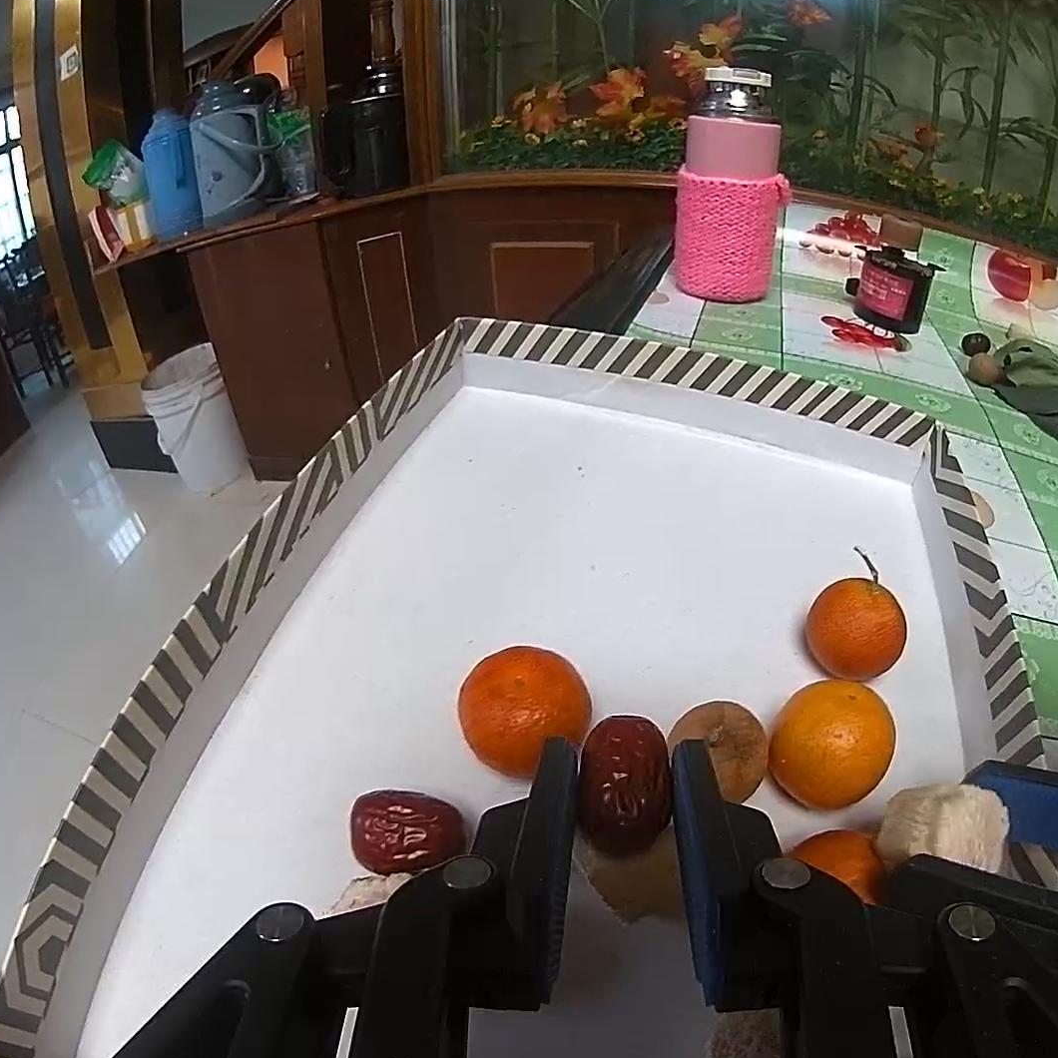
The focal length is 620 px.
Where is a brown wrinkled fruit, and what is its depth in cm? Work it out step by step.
Location: (625, 783)
Opposite edges: (624, 716), (624, 854)
Apparent span = 854 - 716 = 138 px
True span ~ 2.8 cm
Distance = focal length * true span / apparent span = 620 * 2.8 / 138 = 12.6 cm
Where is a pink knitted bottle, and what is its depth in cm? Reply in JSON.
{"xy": [730, 188], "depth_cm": 35.2}
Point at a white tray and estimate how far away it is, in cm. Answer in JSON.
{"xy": [536, 490], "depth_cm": 23.1}
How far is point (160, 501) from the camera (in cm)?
146.1
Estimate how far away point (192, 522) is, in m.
1.392
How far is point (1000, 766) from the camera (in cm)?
12.1
